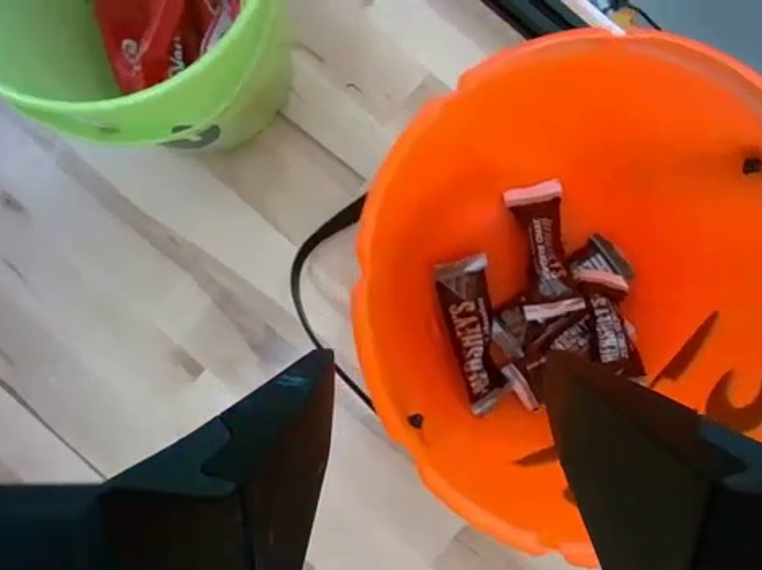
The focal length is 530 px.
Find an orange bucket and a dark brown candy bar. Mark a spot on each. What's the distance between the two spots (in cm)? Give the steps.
Orange bucket: pixel (634, 115), depth: about 21.7 cm
Dark brown candy bar: pixel (555, 300), depth: about 28.5 cm
Difference across the image: about 7.9 cm
Depth difference = 28.5 - 21.7 = 6.8 cm
Straight-line distance = sqrt(difference across the image^2 + depth difference^2) = sqrt(7.9^2 + 6.8^2) = 10.4 cm
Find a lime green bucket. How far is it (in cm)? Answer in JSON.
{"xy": [21, 46], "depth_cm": 24.3}
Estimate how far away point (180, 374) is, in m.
0.31
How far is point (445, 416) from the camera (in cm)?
24.8
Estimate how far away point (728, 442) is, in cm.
6.7
